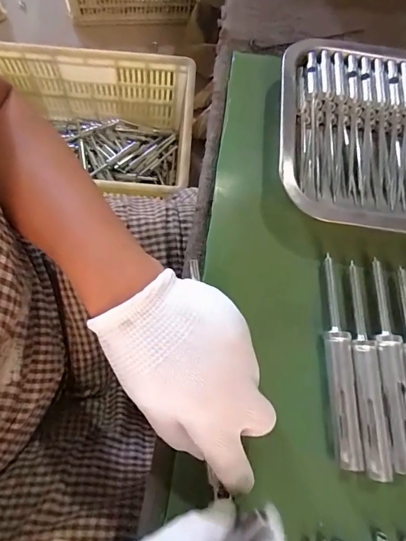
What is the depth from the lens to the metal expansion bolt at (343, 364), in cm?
28.5
